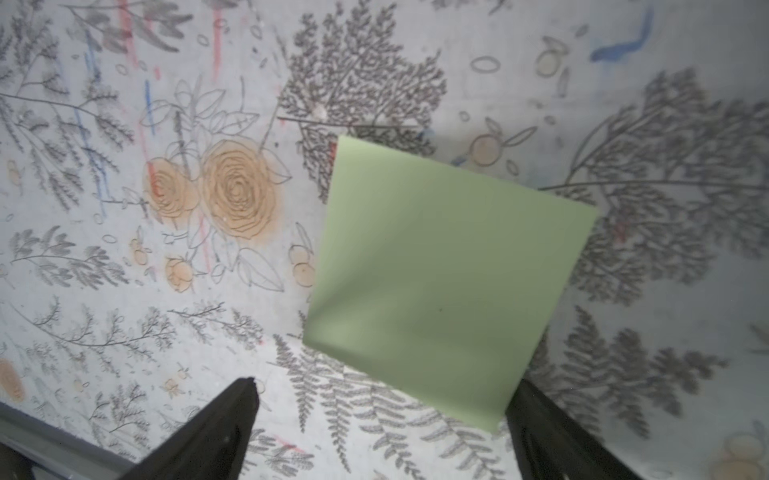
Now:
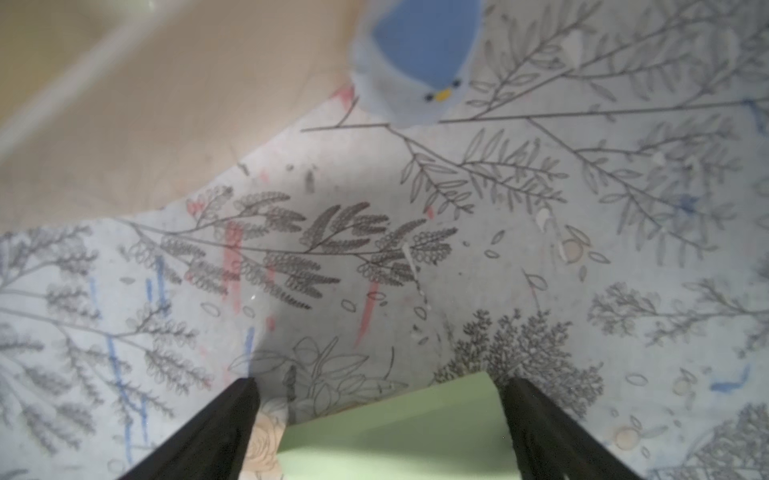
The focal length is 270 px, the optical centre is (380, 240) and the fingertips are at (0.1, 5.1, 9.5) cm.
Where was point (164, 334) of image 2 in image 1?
[101, 99]
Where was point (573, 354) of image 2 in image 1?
[404, 45]
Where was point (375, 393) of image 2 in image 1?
[236, 128]
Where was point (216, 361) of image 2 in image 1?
[132, 117]
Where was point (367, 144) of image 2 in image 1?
out of view
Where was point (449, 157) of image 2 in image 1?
out of view
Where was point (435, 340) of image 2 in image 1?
[272, 60]
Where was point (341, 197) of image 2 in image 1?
out of view
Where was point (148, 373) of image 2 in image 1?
[99, 136]
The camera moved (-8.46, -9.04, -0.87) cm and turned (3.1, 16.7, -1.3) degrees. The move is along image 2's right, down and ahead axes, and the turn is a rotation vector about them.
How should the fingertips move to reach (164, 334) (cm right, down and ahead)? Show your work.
Match in image 1: (101, 99)
Lens distortion: small
With the camera's turn undone = (101, 99) rotated by (-3.1, -16.7, 1.3) degrees = (-117, 43)
Disparity in y = 43 - 334 = -291 px
Pixels from centre = 43 - 240 = -197 px
Depth = (focal length × move down - pixels from centre × move ahead) / disparity = (270 × (-9.04) - (-197) × (-0.87)) / (-291) = (-2440.8 - 171.39) / (-291) = -2612.19 / (-291) = 9.0 cm
Right of the camera ≈ -7.2 cm
Down from the camera ≈ 2.9 cm
Offset = (right, down, depth) - fingertips = (-7.2, 2.9, 9.0) - (0.1, 5.1, 9.5) = (-7.3, -2.2, -0.5) cm
Would the fingertips close on that exact spot? no
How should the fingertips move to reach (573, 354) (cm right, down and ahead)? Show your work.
Match in image 1: (404, 45)
Lens distortion: small
With the camera's turn undone = (404, 45) rotated by (-3.1, -16.7, 1.3) degrees = (329, 64)
Disparity in y = 64 - 354 = -290 px
Pixels from centre = 64 - 240 = -176 px
Depth = (focal length × move down - pixels from centre × move ahead) / disparity = (270 × (-9.04) - (-176) × (-0.87)) / (-290) = (-2440.8 - 153.12) / (-290) = -2593.92 / (-290) = 8.9 cm
Right of the camera ≈ 6.4 cm
Down from the camera ≈ 3.5 cm
Offset = (right, down, depth) - fingertips = (6.4, 3.5, 8.9) - (0.1, 5.1, 9.5) = (6.3, -1.6, -0.6) cm
Would the fingertips close on that exact spot? no
